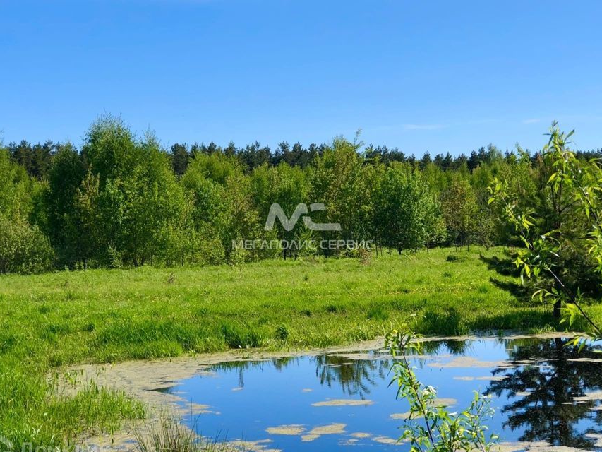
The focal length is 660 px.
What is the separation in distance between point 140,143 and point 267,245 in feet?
42.5

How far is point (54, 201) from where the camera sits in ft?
171

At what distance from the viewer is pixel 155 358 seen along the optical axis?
16.0 metres

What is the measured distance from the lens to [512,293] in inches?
730

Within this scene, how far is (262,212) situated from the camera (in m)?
62.4

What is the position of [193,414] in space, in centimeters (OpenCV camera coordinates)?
(-171, 302, 1057)

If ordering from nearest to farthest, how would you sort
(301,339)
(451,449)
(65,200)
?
(451,449) < (301,339) < (65,200)

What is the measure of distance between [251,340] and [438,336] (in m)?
5.03

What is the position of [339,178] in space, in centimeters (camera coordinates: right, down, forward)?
(297, -371, 5149)

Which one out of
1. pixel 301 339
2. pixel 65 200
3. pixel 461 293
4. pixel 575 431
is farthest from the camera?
pixel 65 200

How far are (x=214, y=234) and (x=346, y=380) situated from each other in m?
46.9

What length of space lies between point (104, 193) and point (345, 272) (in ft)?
72.3

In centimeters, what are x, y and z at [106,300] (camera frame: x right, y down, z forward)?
(-722, 276, 2450)

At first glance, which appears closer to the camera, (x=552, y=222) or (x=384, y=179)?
(x=552, y=222)

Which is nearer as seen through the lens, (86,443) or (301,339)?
(86,443)

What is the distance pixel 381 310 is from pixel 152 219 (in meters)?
31.8

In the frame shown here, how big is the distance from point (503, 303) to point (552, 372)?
29.0 ft

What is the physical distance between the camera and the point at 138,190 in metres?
50.7

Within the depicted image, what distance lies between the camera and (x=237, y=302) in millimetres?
21849

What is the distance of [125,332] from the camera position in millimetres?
17419

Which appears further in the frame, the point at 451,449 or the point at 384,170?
the point at 384,170

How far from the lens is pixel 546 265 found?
14.9ft

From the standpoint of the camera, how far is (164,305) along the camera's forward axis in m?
21.9
